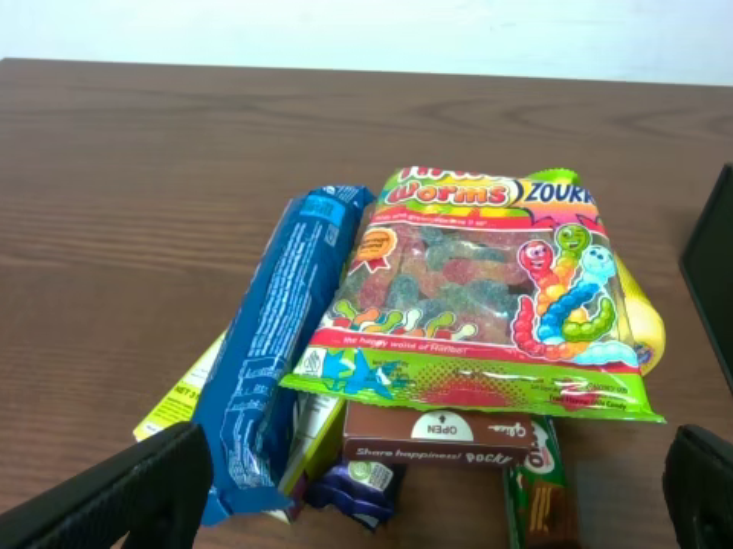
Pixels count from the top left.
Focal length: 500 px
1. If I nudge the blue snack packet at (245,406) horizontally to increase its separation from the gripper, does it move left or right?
Left
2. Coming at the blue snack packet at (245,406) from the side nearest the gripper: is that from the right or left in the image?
Right
